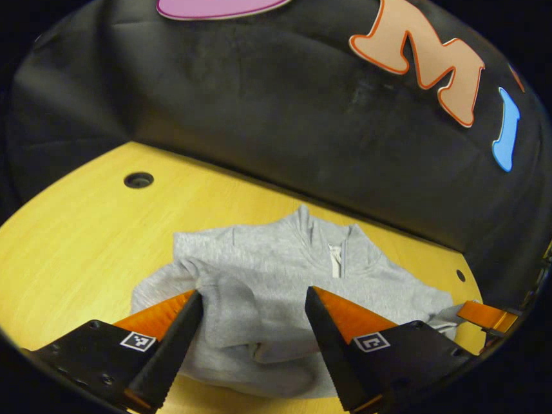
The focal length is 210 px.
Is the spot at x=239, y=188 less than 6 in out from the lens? no
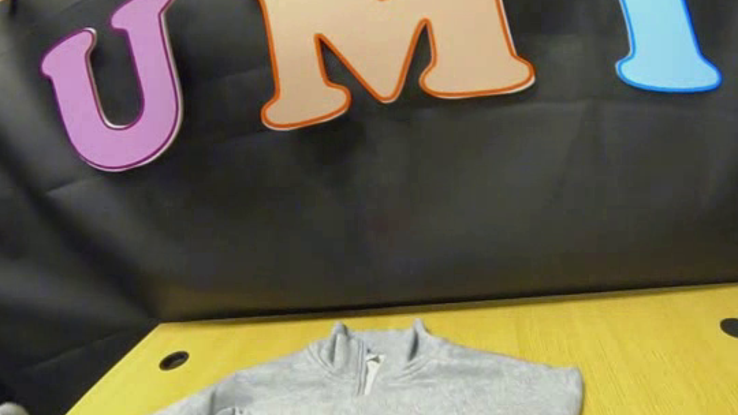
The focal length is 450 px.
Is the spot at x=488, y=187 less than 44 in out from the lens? yes
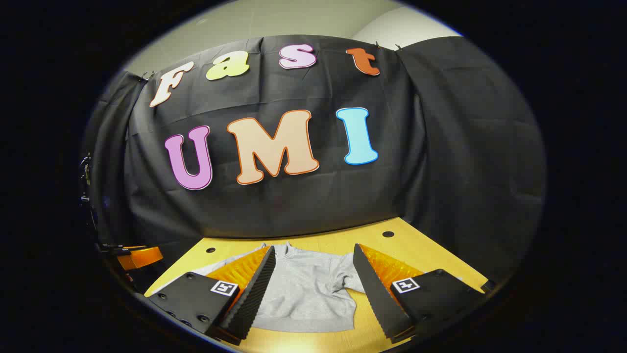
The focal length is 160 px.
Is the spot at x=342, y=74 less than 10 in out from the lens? no
